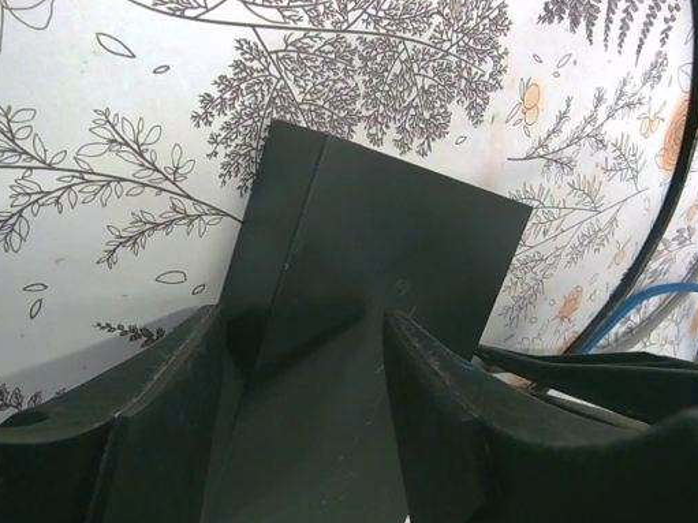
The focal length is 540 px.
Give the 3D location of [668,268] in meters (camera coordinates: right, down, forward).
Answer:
(0.216, 0.005, 0.377)

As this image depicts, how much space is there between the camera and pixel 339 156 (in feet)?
0.43

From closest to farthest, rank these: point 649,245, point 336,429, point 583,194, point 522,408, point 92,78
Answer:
point 522,408, point 92,78, point 336,429, point 583,194, point 649,245

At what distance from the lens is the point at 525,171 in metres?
0.23

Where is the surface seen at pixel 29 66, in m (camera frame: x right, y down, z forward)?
(-0.066, -0.040, 0.104)

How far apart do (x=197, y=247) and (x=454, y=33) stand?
0.11m

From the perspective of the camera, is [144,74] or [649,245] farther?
[649,245]

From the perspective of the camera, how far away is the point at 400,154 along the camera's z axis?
0.589 feet

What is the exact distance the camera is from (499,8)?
184 mm

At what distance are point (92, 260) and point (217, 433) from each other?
0.188 feet

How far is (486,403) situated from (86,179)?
0.10m

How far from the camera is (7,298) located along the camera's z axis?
0.12 m

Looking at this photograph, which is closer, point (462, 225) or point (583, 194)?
point (462, 225)

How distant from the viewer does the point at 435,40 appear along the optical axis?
0.17m

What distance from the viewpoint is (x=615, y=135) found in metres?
0.27

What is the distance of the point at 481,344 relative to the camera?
25.6 centimetres

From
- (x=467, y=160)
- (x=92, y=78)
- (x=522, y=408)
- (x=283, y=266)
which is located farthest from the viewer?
(x=467, y=160)

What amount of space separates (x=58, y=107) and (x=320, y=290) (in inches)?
2.96

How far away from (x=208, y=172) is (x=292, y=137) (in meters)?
0.02

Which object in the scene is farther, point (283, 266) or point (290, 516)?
point (290, 516)

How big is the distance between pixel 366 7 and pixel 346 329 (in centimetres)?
9.1

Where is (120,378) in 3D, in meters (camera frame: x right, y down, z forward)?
(-0.039, 0.020, 0.089)

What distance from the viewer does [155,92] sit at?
12.2 cm
